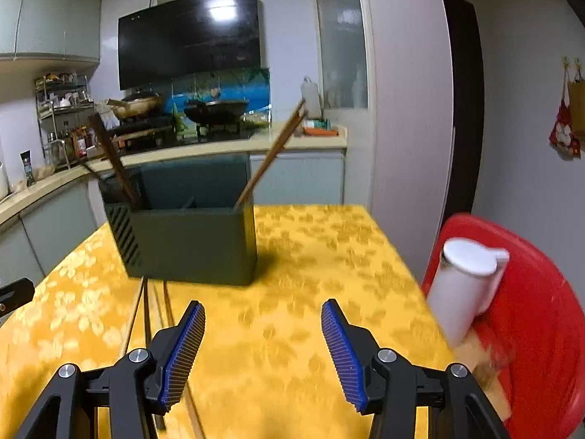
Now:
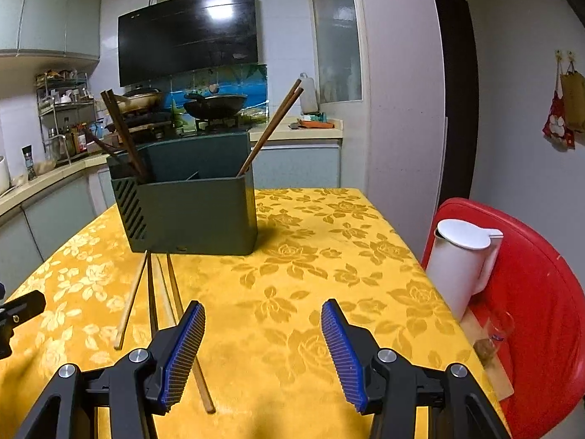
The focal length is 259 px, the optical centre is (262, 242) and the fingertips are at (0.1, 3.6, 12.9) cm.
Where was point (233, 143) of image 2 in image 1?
[231, 170]
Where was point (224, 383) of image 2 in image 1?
[222, 429]
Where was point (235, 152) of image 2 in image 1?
[232, 179]
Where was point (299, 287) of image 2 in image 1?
[299, 327]
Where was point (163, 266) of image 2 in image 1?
[160, 297]
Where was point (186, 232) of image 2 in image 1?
[183, 261]
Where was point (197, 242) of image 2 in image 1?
[195, 272]
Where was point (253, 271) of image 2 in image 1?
[251, 308]
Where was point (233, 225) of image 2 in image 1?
[231, 255]
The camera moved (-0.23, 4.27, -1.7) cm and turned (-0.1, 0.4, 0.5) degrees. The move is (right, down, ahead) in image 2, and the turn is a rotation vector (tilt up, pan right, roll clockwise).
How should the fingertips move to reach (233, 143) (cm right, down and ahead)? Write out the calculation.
Same point in image 1: (231, 170)
Lens distortion: too large to triangulate
Estimated depth: about 32.8 cm
Right of the camera: about -3.9 cm
Down from the camera: about -13.4 cm
Offset = (right, down, depth) - fingertips = (-3.9, -13.4, 32.8) - (0.1, 3.6, 12.9) = (-4.0, -17.0, 19.9) cm
Between the fingers? no
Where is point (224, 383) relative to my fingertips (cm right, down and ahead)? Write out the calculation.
Same point in image 1: (222, 429)
Lens distortion: too large to triangulate
Estimated depth: about 18.9 cm
Right of the camera: about -3.2 cm
Down from the camera: about 11.6 cm
Offset = (right, down, depth) - fingertips = (-3.2, 11.6, 18.9) - (0.1, 3.6, 12.9) = (-3.3, 8.0, 6.0) cm
Between the fingers? no
